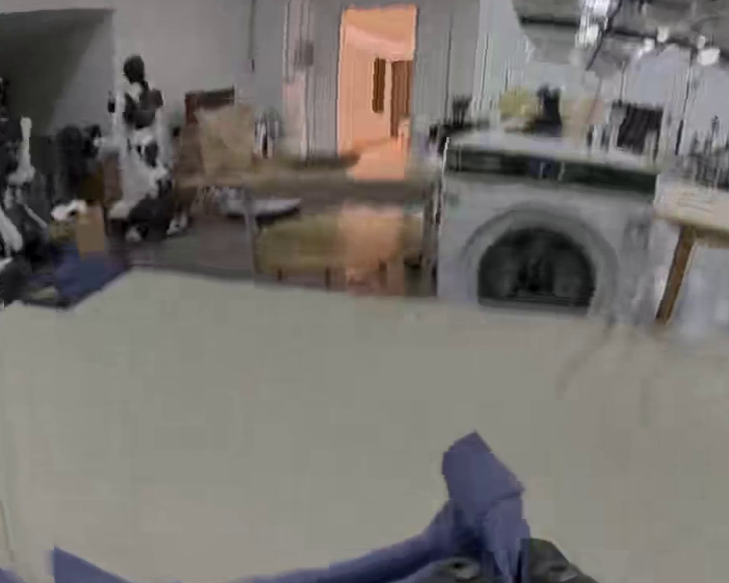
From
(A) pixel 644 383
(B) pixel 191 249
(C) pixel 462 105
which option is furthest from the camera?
(B) pixel 191 249

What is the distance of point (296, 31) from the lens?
5.526 m

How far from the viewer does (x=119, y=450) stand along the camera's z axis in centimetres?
51.5

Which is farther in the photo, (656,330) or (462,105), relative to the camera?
(462,105)

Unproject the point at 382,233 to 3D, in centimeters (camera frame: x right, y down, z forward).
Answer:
(7.0, -23.6, 183.3)

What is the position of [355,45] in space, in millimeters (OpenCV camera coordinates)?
(-335, -3471, 5869)

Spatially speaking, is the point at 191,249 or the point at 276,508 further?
the point at 191,249

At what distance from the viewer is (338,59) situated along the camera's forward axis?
232.10 inches

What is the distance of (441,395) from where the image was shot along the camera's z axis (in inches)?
22.80

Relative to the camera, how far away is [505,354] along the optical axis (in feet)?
2.191

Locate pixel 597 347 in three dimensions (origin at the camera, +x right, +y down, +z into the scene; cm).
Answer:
(38.3, 8.8, 65.8)

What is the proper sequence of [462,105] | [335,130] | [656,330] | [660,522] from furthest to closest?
[335,130], [462,105], [656,330], [660,522]

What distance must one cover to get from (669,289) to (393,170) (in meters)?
0.931

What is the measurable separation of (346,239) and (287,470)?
137.5 cm

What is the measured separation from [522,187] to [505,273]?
26.4cm

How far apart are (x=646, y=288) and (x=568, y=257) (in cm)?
24.8

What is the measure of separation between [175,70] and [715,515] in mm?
5961

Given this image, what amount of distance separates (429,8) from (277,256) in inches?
203.61

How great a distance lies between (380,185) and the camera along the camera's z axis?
1345 mm

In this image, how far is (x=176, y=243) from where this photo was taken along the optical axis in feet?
11.504

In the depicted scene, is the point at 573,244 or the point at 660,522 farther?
the point at 573,244

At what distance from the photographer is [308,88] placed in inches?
241.23

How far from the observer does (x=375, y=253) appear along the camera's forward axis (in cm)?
161.0
